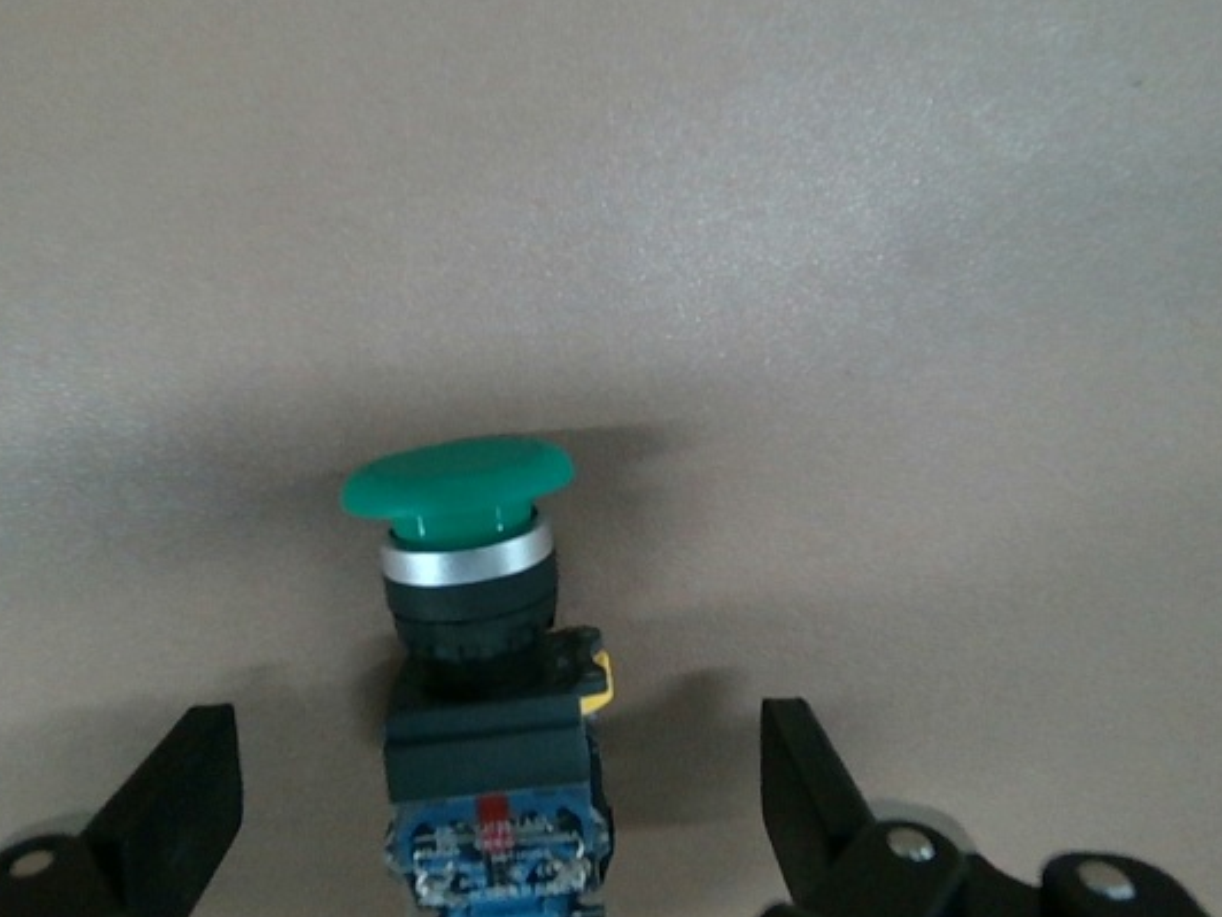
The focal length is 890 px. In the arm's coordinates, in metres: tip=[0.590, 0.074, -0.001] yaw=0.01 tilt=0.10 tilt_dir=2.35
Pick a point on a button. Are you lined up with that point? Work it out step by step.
Button: pixel (485, 759)
Spot straight below the gripper: (500, 718)
Offset right in the image ~ 0.000 m
Offset up in the image ~ 0.002 m
Image right, in the arm's axes = (cos(yaw), sin(yaw)) = (cos(0.01), sin(0.01)) = (1.000, 0.010)
Image up, in the arm's axes = (-sin(yaw), cos(yaw)) = (-0.010, 1.000)
Move = offset right * image right + offset up * image up = 0.000 * (1.000, 0.010) + 0.002 * (-0.010, 1.000) = (0.000, 0.002) m
Target = tip + move = (0.590, 0.074) + (0.000, 0.002) = (0.590, 0.076) m
Length of the move = sqrt(0.000**2 + 0.002**2) = 0.002 m
Lined up (within 0.02 m)? 0.002 < 0.02, so yes
